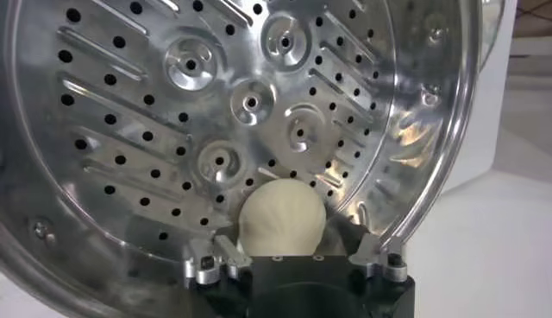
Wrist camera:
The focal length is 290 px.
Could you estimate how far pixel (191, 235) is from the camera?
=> Pixel (191, 235) lies at roughly 10.0 in from the camera.
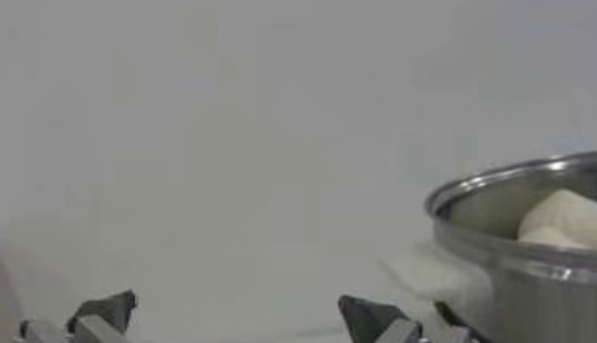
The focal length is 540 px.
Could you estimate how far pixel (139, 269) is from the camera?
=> Pixel (139, 269) lies at roughly 26.4 in from the camera.
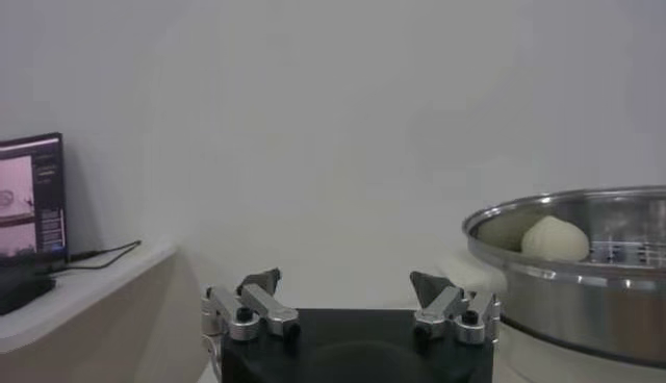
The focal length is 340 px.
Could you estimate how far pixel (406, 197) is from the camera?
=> Pixel (406, 197) lies at roughly 25.9 in from the camera.
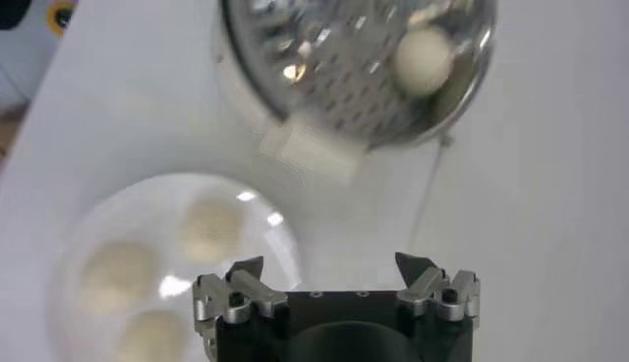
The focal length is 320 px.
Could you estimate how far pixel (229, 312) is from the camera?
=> Pixel (229, 312) lies at roughly 5.5 in from the camera.
